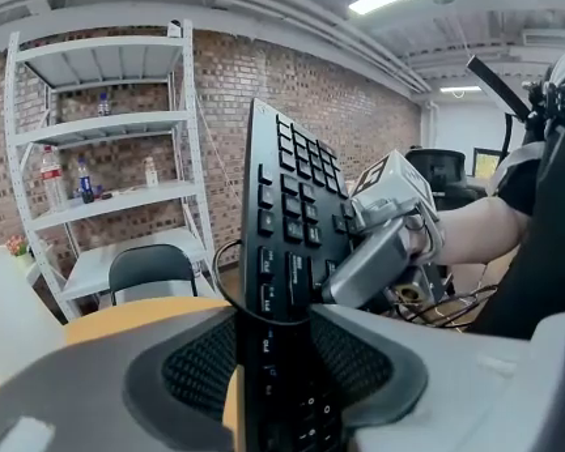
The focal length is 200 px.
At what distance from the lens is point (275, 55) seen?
1.667m

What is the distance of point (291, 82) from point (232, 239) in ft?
6.059

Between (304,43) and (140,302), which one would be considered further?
(304,43)

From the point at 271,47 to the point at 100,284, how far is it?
8.203 feet

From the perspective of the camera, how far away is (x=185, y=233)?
147.3 centimetres

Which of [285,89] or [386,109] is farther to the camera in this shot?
[386,109]

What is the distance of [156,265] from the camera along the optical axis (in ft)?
2.849

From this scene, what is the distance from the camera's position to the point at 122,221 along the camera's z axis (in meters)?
1.326

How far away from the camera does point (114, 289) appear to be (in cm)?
76.7

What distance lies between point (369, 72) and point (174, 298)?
380.8 cm

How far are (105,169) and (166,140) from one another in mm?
543

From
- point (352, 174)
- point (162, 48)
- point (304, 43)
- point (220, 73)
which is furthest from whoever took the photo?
point (352, 174)

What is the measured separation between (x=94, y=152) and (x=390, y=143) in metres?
4.372

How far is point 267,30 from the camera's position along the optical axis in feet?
4.907

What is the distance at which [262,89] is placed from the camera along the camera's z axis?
1.719 metres

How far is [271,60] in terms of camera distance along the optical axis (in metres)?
1.664

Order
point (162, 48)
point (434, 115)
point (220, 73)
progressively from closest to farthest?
point (162, 48) < point (220, 73) < point (434, 115)

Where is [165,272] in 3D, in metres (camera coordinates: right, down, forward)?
(-0.576, 0.239, 0.881)

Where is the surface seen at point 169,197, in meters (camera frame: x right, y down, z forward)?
(-0.619, -0.149, 0.978)

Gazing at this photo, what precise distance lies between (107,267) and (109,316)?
688mm

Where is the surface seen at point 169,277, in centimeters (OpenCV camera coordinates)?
(-55.6, 26.4, 88.4)

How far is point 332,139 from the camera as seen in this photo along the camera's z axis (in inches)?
97.32

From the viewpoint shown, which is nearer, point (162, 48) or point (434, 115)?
point (162, 48)
